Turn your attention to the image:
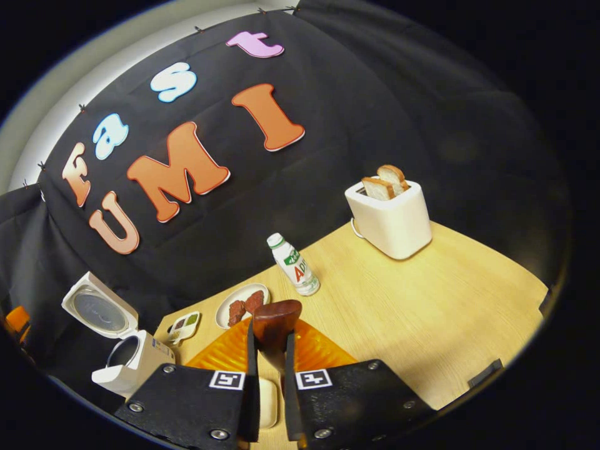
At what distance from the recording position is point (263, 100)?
577 millimetres

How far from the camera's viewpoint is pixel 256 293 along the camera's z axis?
0.584 metres

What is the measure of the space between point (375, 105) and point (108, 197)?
1.228 meters

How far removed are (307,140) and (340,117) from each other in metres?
0.173

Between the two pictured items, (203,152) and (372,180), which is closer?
(372,180)

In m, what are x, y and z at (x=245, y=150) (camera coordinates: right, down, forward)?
(-0.179, -0.295, 0.634)

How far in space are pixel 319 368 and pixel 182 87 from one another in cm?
91.9

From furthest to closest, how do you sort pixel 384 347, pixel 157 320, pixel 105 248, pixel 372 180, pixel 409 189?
pixel 157 320 > pixel 105 248 > pixel 372 180 > pixel 409 189 > pixel 384 347

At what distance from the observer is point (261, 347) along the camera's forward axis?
105mm

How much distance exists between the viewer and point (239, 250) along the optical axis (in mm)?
765

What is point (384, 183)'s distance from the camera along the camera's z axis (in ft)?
1.242

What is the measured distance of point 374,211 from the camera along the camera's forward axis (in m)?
0.404

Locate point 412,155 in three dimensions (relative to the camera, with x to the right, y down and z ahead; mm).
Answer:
(486, -326, 707)

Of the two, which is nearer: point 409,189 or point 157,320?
point 409,189

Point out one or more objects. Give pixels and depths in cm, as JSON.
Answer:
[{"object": "wooden spoon", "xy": [275, 319], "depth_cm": 10.2}]

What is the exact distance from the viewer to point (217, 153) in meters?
0.619

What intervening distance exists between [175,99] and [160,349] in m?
0.980

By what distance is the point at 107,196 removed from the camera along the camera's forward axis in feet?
1.889
